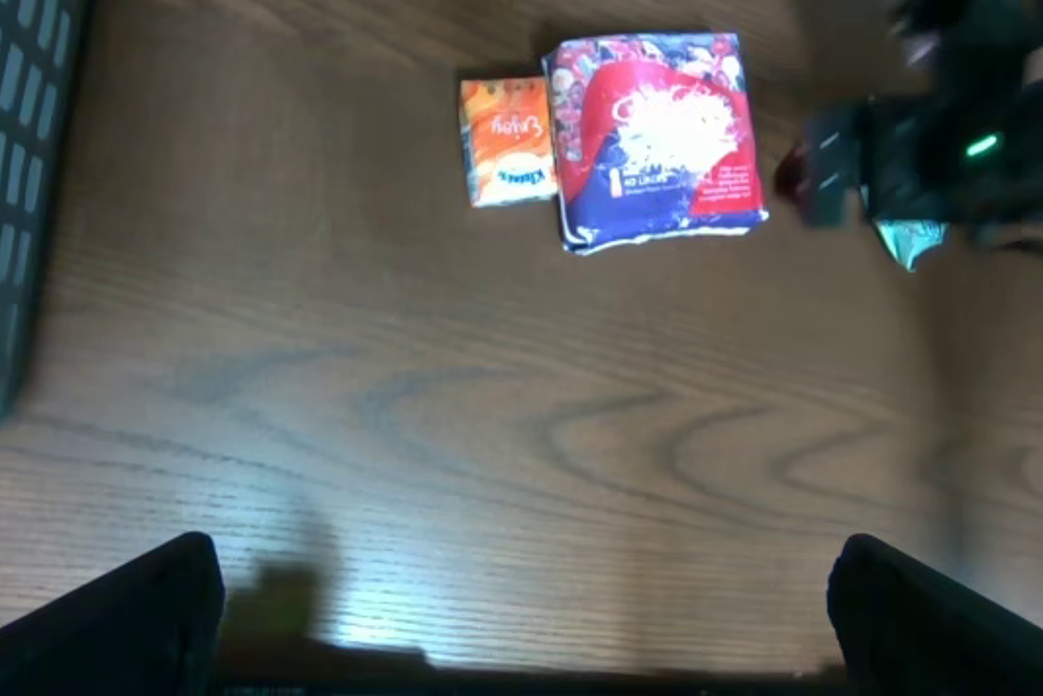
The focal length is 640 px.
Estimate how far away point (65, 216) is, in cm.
36.0
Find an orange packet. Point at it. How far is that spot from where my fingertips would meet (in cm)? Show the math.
Where the fingertips would meet: pixel (516, 569), depth ≈ 9.5 cm
Orange packet: pixel (504, 106), depth ≈ 38.9 cm
Ahead = object depth - fingertip depth = 38.9 - 9.5 = 29.4 cm
Right of the fingertips ≈ -1.0 cm
Down from the fingertips ≈ -17.9 cm
Total distance = sqrt(ahead^2 + right^2 + down^2) = sqrt(29.4^2 + (-1.0)^2 + (-17.9)^2) = 34.4 cm
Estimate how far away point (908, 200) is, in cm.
32.7
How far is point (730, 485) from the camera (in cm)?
47.0
